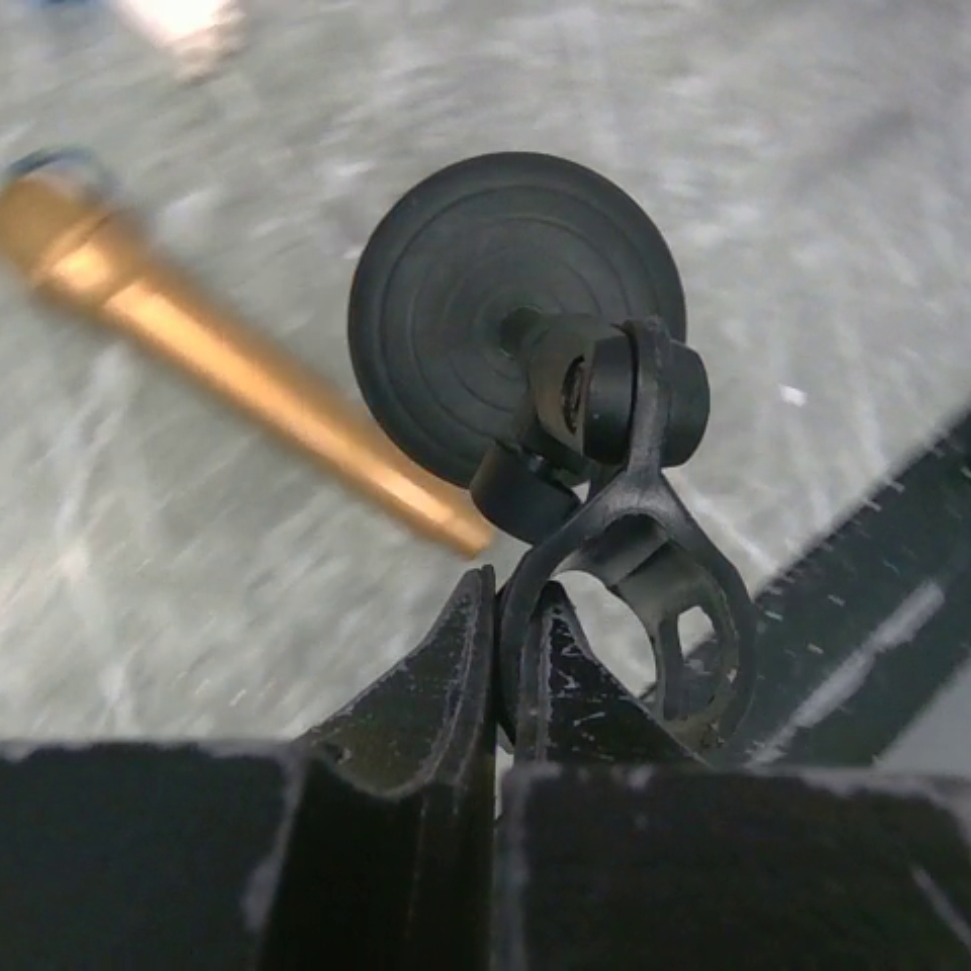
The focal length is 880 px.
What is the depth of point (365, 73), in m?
0.418
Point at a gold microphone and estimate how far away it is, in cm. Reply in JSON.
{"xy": [81, 257], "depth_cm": 32.7}
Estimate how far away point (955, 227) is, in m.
0.546
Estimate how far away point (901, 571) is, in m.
0.502
